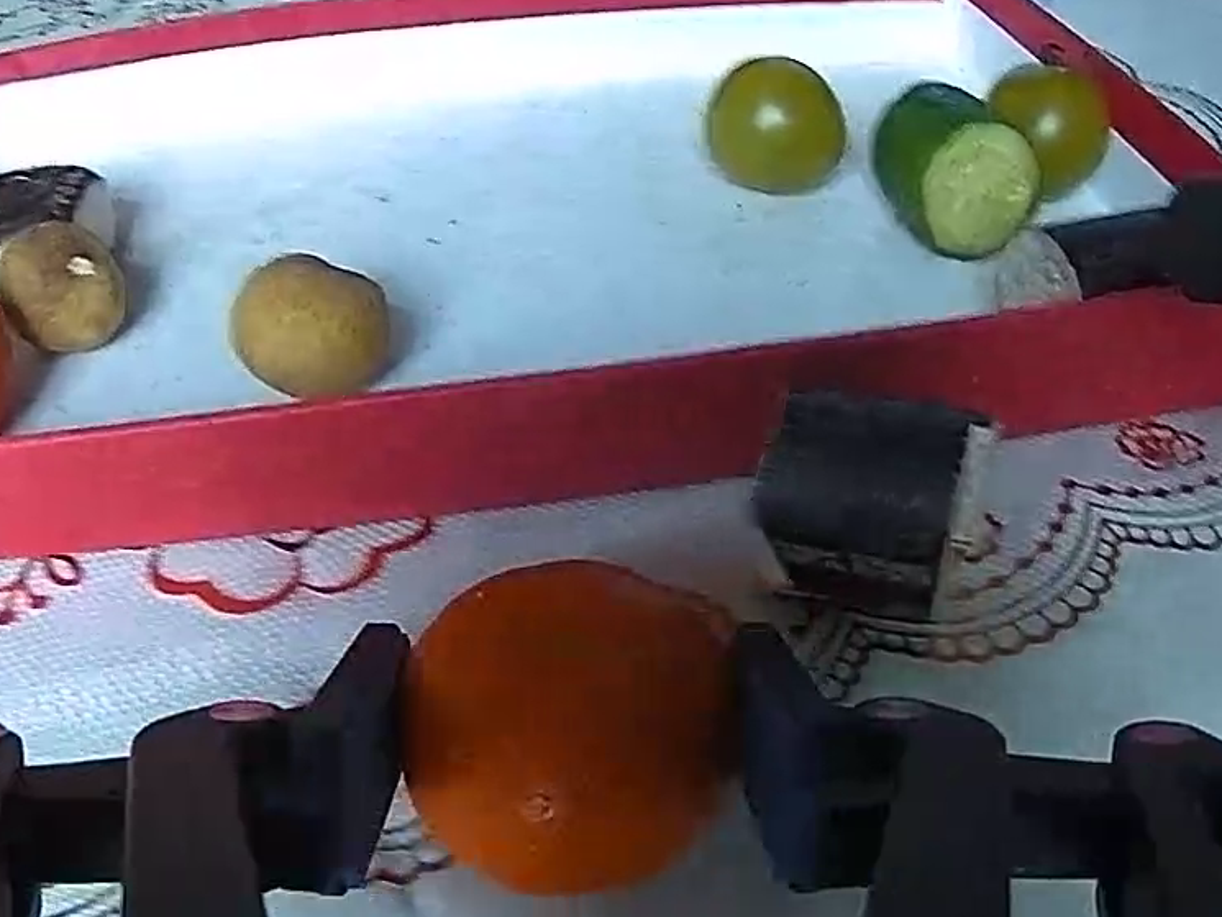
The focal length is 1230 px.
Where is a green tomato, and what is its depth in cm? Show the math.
Location: (775, 122)
Endpoints: (706, 125), (843, 125)
Apparent size = 843 - 706 = 137 px
Actual size ≈ 3.3 cm
Distance from the camera = focal length * actual size / apparent size = 1230 * 3.3 / 137 = 29.6 cm
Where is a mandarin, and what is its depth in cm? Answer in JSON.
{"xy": [565, 714], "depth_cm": 12.6}
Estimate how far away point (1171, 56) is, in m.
0.381
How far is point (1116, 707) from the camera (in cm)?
16.9
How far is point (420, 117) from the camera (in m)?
0.348
